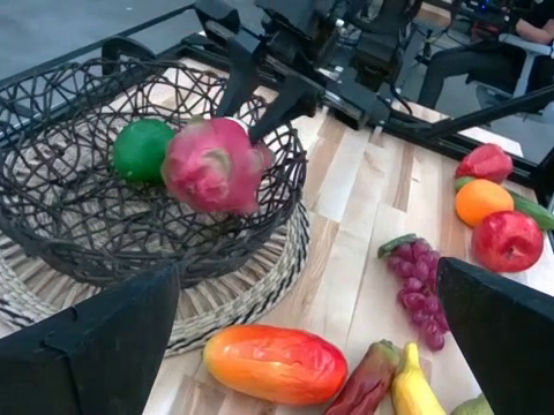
1. Quick sanity check: the spot at (96, 125) more than 10 inches out from the camera? Yes or no?
Yes.
2. What's the depth to the spot at (16, 30)?
93.5 inches.
3. Which lies at the greater depth: the spot at (239, 378) or the spot at (8, 266)?
The spot at (8, 266).
4. Check whether the distance from the camera to the spot at (151, 30) is below 230 inches. Yes or no?
Yes.
5. How far away does the spot at (9, 264) sit from the point where this was shot?
13.6 inches.
6. Tell me how far into the scene the spot at (349, 114) sits, measured from the camera.
27.1 inches.
